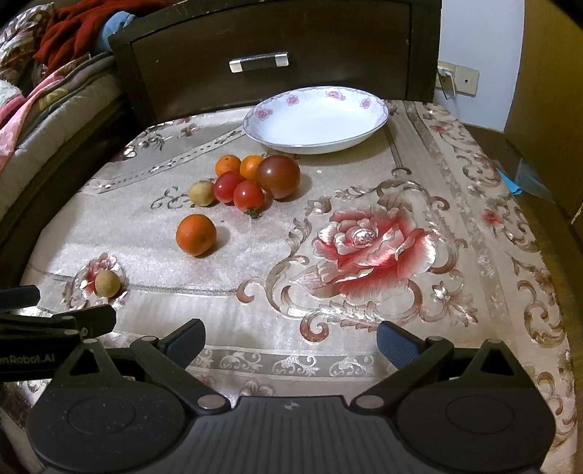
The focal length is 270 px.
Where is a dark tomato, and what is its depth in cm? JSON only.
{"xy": [278, 176], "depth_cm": 23.5}
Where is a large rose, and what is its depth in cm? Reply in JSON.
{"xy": [368, 248], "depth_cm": 20.7}
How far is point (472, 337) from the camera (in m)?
0.147
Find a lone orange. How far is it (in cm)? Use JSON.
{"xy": [195, 234], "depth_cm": 21.2}
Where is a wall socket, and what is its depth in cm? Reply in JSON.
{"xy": [446, 74], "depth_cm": 55.5}
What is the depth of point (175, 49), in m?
0.312
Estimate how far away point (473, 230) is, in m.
0.198
